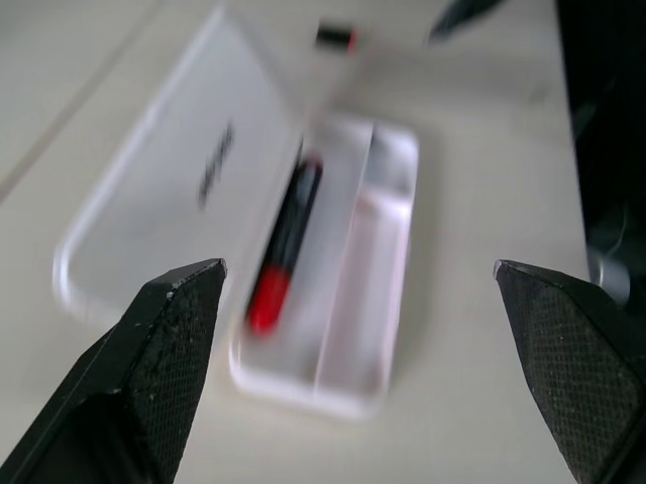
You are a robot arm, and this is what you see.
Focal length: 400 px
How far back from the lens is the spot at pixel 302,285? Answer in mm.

~243 millimetres

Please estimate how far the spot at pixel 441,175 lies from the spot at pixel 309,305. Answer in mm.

~149 millimetres

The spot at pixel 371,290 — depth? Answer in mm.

~248 millimetres

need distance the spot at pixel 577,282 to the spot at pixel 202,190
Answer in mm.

~178 millimetres

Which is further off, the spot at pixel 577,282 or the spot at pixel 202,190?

The spot at pixel 202,190

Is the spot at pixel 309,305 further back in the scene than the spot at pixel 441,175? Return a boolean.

False

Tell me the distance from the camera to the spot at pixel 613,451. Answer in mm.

~60 millimetres

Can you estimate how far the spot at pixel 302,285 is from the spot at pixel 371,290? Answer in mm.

~43 millimetres

